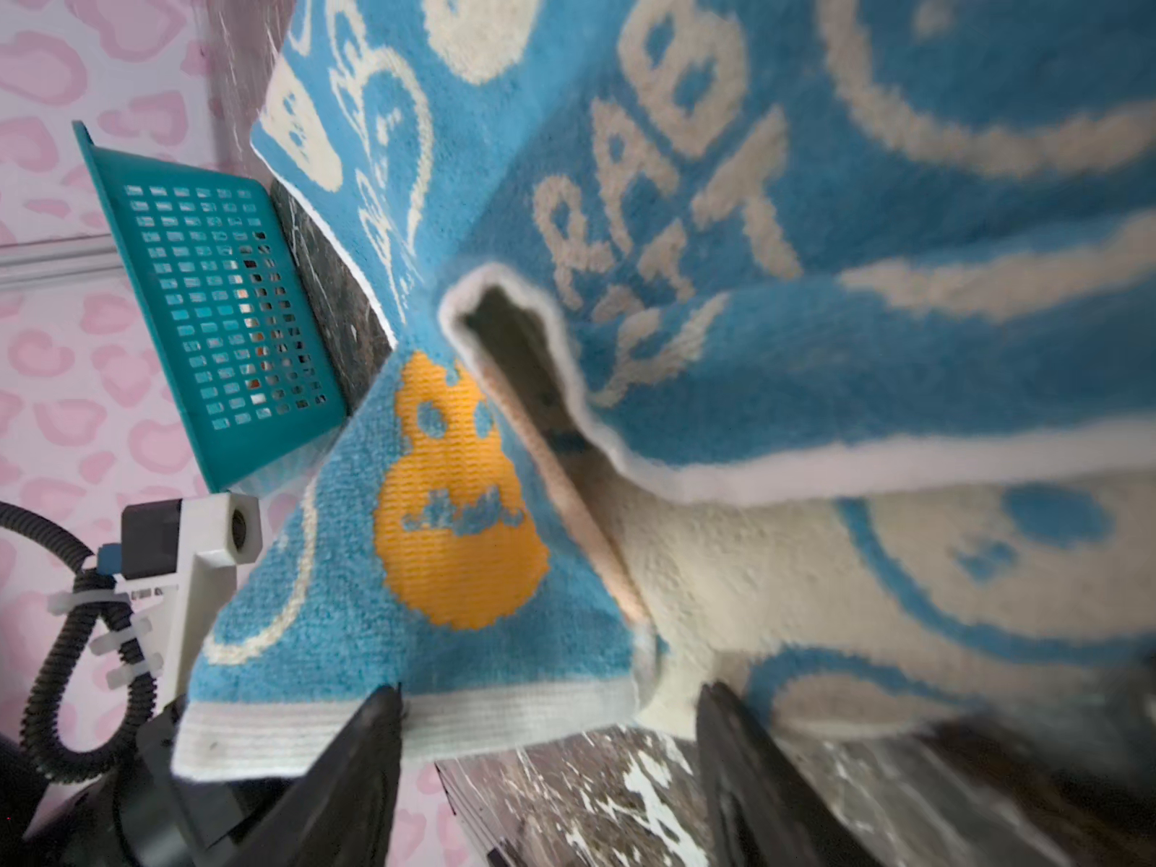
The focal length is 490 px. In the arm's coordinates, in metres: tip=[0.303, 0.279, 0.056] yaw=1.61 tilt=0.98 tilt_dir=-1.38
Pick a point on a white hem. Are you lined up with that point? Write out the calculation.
White hem: at (516, 714)
Going straight down, the gripper lands at: (593, 671)
Gap right in the image ~ -0.005 m
Gap up in the image ~ -0.007 m
Image right, in the arm's axes = (cos(yaw), sin(yaw)) = (cos(1.61), sin(1.61)) = (-0.039, 0.999)
Image up, in the arm's axes = (-sin(yaw), cos(yaw)) = (-0.999, -0.039)
Move = gap right * image right + gap up * image up = -0.005 * (-0.039, 0.999) + (-0.007) * (-0.999, -0.039) = (0.007, -0.005) m
Target = tip + move = (0.303, 0.279) + (0.007, -0.005) = (0.310, 0.274) m
Length of the move = sqrt(0.007**2 + (-0.005)**2) = 0.009 m
Lined up (within 0.02 m)? 0.009 < 0.02, so yes
